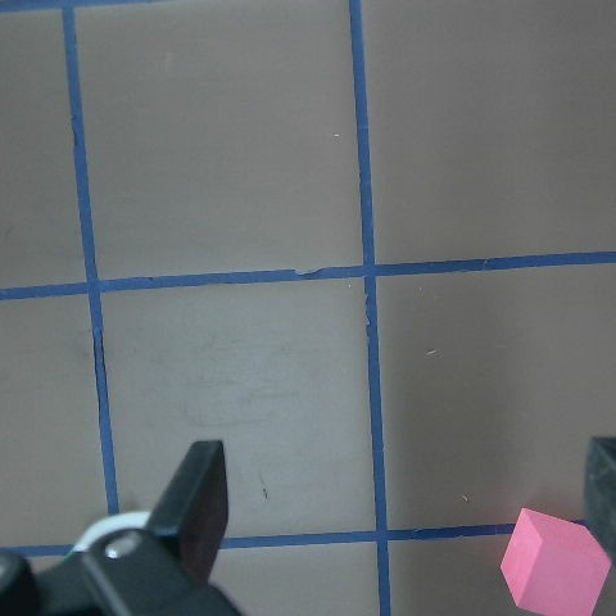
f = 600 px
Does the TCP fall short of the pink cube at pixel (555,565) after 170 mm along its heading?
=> Yes.
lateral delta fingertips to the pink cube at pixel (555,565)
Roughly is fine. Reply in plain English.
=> About 131 mm right.
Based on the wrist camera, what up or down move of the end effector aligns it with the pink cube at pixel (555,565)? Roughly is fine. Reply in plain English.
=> 219 mm down in the wrist view.
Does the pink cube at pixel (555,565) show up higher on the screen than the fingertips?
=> No.
